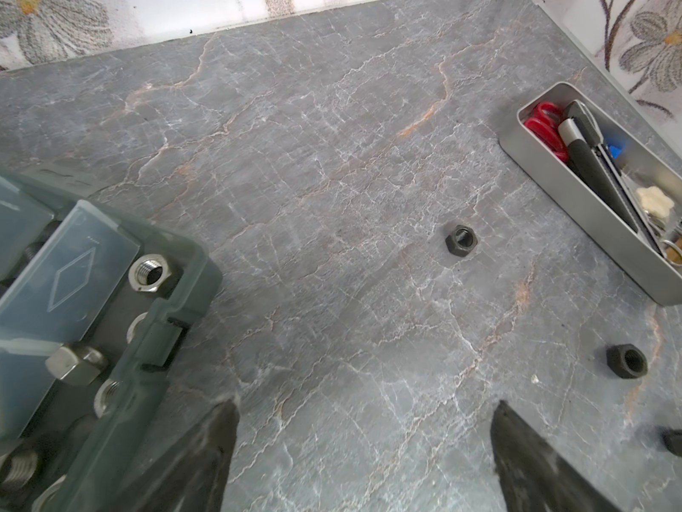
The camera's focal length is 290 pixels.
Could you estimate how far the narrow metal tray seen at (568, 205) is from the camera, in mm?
237 millimeters

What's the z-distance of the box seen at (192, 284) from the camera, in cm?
16.4 centimeters

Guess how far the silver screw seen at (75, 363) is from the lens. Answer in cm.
16.6 centimeters

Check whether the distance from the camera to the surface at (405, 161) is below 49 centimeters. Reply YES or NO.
YES

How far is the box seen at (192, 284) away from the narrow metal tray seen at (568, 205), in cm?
29.7 centimeters

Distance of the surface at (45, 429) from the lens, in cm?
17.6 centimeters

